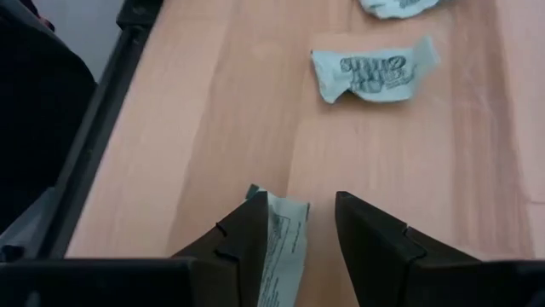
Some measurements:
<question>how much distance between gripper fingers and the pale green packet at (281, 243)
Round it.</question>
<answer>That's about 2 centimeters.</answer>
